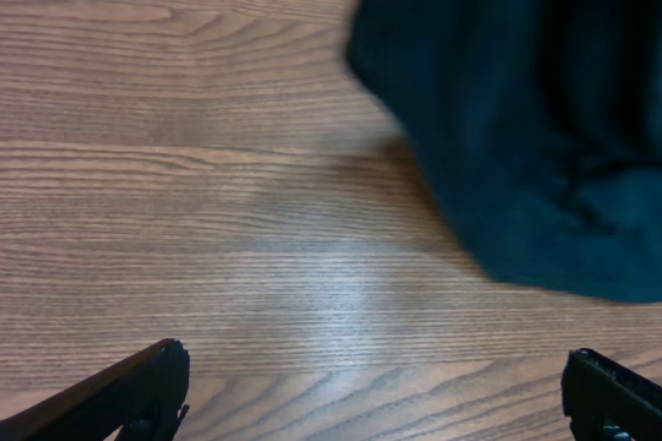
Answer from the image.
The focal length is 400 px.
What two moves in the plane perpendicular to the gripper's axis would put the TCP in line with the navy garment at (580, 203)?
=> Right by 6.6 inches, down by 2.4 inches.
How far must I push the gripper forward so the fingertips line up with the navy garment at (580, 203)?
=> 9.1 inches.
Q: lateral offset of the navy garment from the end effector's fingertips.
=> Right by 6.6 inches.
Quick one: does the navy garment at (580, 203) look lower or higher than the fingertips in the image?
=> Higher.
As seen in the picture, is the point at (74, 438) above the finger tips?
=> No.
